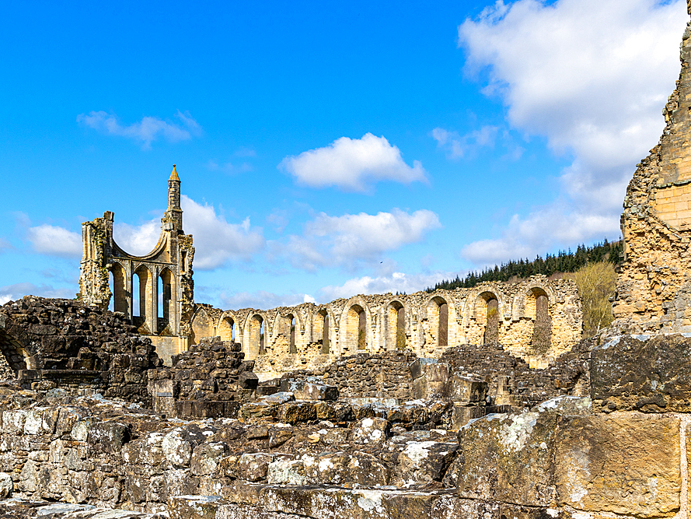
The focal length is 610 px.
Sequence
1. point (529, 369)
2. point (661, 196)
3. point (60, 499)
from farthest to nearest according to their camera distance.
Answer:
point (529, 369)
point (661, 196)
point (60, 499)

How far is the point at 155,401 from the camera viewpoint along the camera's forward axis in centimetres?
1121

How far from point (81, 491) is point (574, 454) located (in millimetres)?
3776

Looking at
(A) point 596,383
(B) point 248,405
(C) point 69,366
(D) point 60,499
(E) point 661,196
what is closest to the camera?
(A) point 596,383

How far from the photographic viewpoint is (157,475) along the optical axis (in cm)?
398

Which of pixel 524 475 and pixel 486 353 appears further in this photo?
pixel 486 353

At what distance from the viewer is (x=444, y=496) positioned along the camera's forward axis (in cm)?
231

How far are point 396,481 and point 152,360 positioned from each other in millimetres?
9856

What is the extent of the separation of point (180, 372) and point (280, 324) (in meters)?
21.4

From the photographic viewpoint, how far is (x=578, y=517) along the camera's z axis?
2002 millimetres

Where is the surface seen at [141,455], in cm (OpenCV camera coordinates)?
(-137, 131, 410)

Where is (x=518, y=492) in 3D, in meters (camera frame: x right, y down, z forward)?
(0.60, 0.80, 2.12)

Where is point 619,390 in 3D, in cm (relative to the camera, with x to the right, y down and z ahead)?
(90, 43, 202)

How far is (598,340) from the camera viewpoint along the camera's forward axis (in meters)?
13.4

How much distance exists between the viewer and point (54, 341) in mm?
11094

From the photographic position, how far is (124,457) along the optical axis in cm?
424

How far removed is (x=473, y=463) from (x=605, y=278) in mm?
34234

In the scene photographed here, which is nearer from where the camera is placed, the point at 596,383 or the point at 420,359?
the point at 596,383

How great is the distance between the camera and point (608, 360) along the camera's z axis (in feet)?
6.83

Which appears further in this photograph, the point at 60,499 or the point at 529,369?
the point at 529,369

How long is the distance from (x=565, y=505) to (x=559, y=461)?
0.14 metres

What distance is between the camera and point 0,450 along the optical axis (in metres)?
5.48

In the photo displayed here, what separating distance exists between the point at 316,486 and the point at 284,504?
0.61ft
